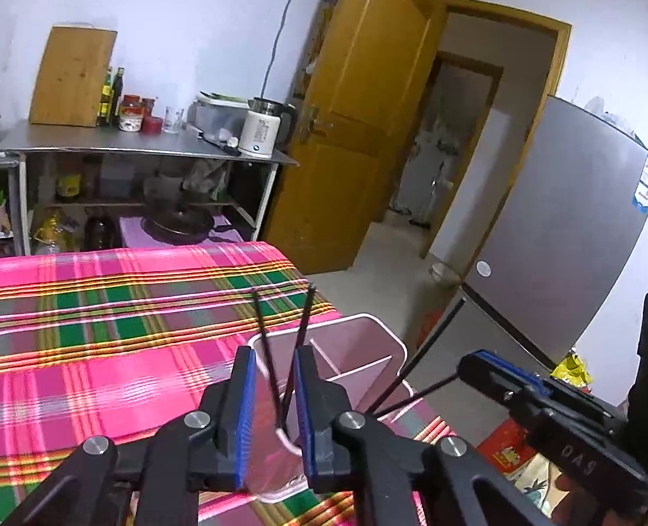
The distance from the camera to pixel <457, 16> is 246.2 centimeters.
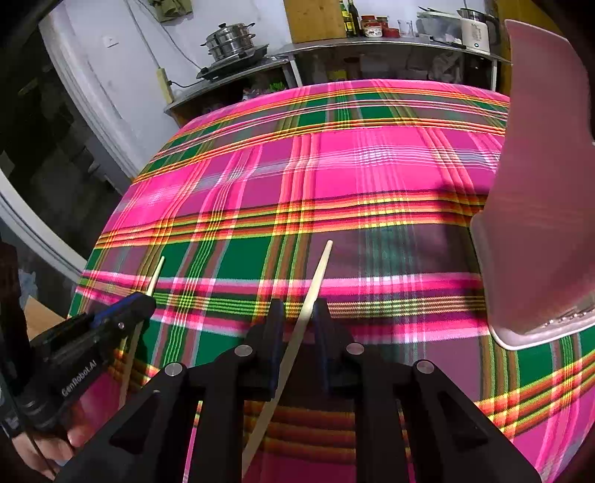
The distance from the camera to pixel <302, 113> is 27.6 centimeters.
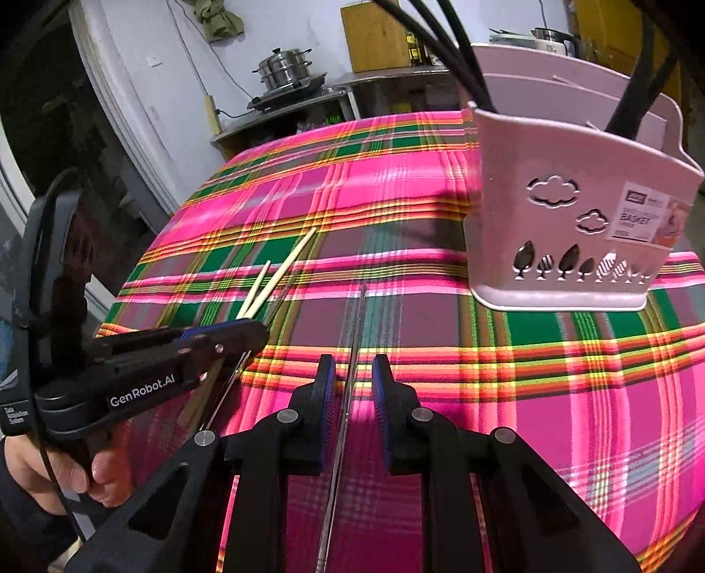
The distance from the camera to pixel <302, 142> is 44.9 centimeters.
